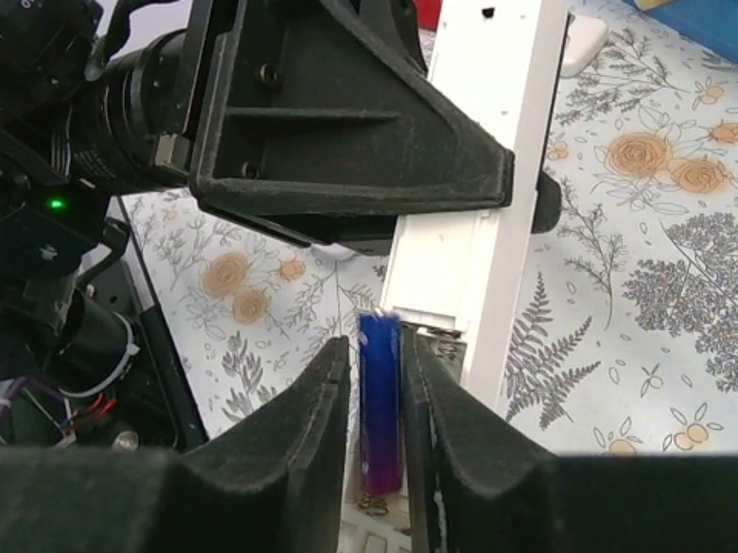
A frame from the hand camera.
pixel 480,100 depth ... 14.7cm
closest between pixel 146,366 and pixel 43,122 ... pixel 43,122
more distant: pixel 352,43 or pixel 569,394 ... pixel 569,394
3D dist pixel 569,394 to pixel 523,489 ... 30.9cm
